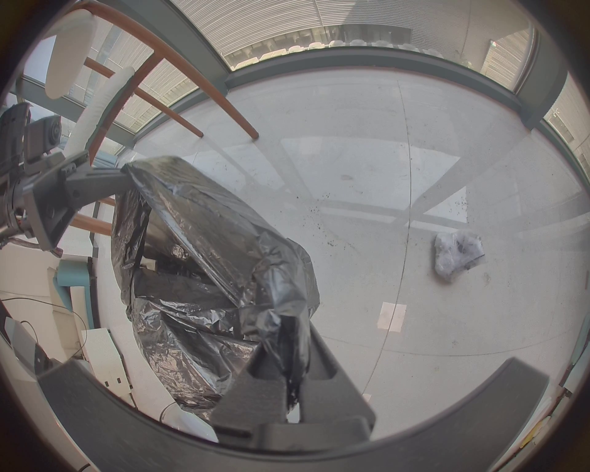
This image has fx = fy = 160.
What depth would a depth sensor at the camera report for the spot at (361, 307)?

32.6 cm.

Range to the spot at (211, 156)?

54.1 cm.

Give me the depth of the spot at (233, 128).

53.5 cm.

